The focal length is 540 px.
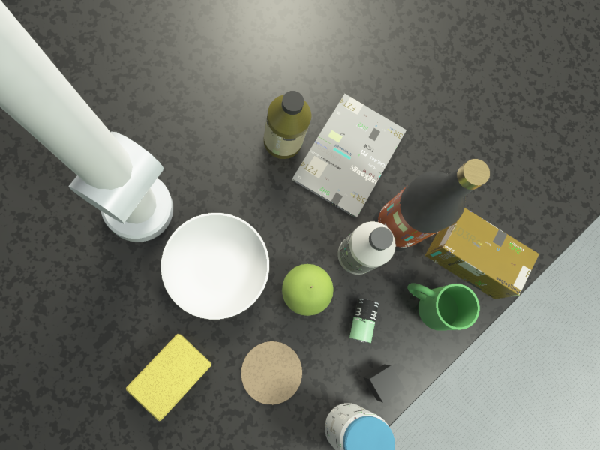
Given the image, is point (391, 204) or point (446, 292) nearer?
point (391, 204)

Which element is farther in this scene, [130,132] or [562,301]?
[562,301]

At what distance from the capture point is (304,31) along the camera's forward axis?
0.925 metres

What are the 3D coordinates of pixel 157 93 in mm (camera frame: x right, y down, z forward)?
(-230, -213, 869)

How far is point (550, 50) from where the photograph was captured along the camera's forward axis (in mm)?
980

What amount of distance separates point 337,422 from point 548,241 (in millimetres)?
473

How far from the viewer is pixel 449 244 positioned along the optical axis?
31.29 inches

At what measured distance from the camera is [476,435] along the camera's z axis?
1449mm

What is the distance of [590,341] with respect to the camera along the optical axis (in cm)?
154.6

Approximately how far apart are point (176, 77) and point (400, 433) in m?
1.074

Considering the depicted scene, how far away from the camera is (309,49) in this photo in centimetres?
92.0

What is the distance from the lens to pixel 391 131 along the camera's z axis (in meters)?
0.896

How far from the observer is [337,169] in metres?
0.870

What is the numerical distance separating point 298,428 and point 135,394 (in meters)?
0.239

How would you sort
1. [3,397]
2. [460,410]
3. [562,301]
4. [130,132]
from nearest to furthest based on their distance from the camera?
[3,397] → [130,132] → [460,410] → [562,301]

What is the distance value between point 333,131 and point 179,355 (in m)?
0.425

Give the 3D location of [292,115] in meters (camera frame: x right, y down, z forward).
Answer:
(-0.011, -0.153, 0.747)
